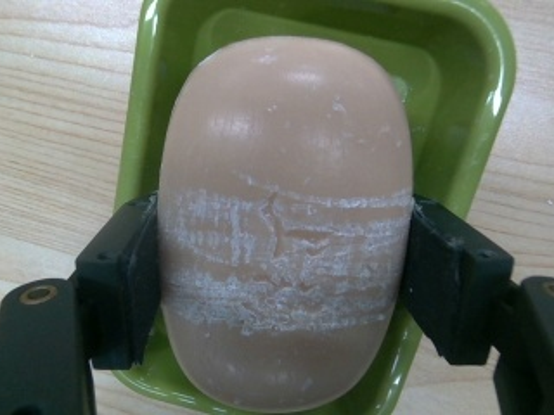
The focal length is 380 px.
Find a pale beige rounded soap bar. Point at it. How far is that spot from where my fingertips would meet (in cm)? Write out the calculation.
Where the fingertips would meet: at (285, 229), depth: about 11.2 cm
Pale beige rounded soap bar: at (284, 182), depth: about 7.2 cm
Forward = object depth - fingertip depth = 7.2 - 11.2 = -4.0 cm
Right of the fingertips: about -0.3 cm
Down from the fingertips: about -1.1 cm
Total distance = sqrt(forward^2 + right^2 + down^2) = sqrt((-4.0)^2 + (-0.3)^2 + (-1.1)^2) = 4.2 cm
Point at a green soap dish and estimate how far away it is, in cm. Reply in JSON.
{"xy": [438, 40], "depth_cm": 9.9}
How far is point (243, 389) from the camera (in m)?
0.083
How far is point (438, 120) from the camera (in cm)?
10.9
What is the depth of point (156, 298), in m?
0.084
